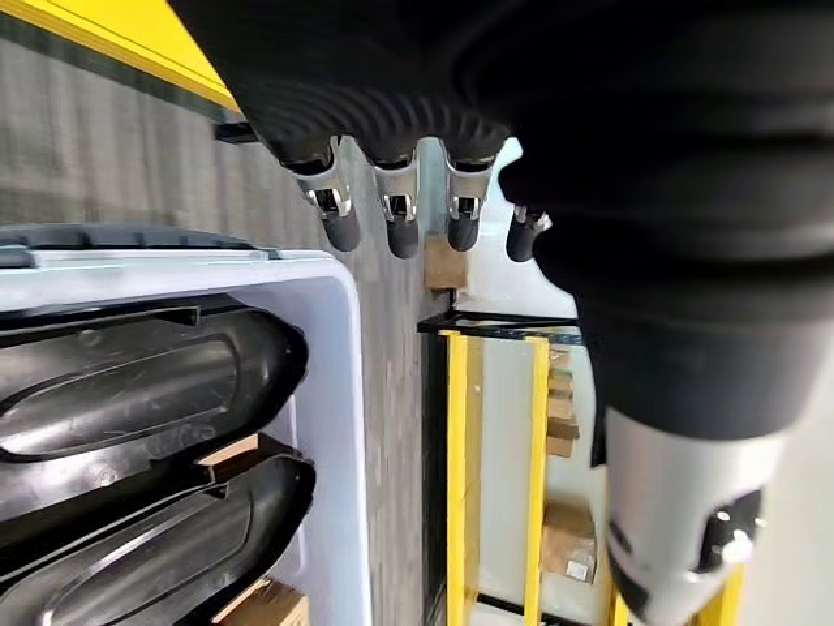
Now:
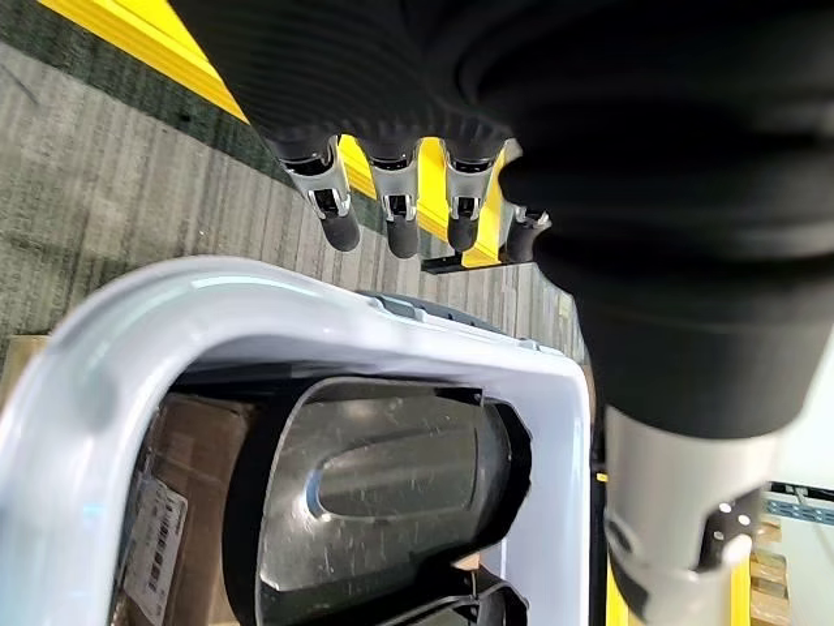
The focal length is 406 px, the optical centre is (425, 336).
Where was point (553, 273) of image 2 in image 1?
on the gripper
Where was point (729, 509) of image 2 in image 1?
on the gripper
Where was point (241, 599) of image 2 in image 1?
out of view
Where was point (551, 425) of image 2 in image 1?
[327, 318]
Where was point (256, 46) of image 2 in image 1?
on the gripper
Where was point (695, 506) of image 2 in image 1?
on the gripper
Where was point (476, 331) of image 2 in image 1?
[175, 248]
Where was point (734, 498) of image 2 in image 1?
on the gripper
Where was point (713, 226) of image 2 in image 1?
on the gripper
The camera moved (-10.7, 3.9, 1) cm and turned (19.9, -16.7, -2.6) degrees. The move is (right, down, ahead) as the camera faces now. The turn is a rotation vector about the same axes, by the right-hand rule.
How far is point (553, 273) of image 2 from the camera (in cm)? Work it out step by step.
Same point in image 1: it moves with the camera, so can't triangulate
Depth by eye ≈ 6.6 cm
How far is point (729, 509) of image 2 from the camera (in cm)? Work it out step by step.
Same point in image 1: it moves with the camera, so can't triangulate
Depth by eye ≈ 6.5 cm
